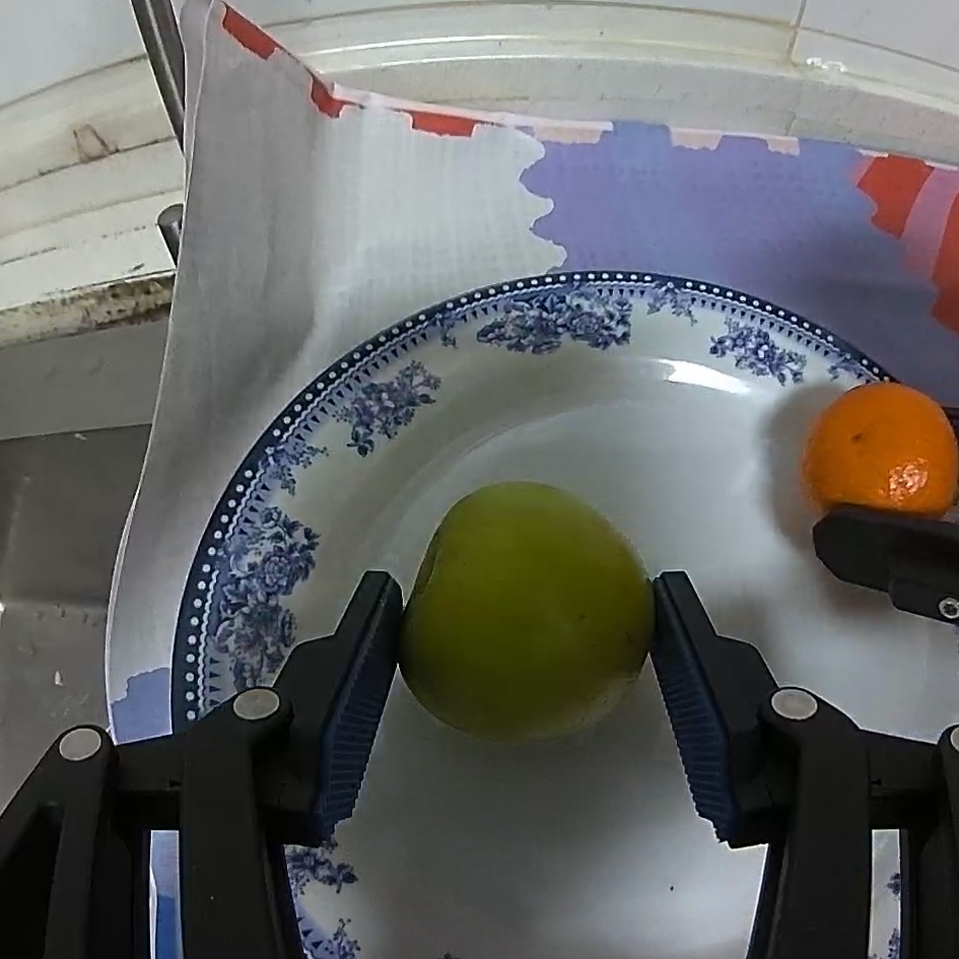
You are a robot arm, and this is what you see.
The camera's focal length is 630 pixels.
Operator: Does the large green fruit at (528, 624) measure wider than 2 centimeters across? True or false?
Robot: true
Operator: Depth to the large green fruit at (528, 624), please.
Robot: 9.3 centimeters
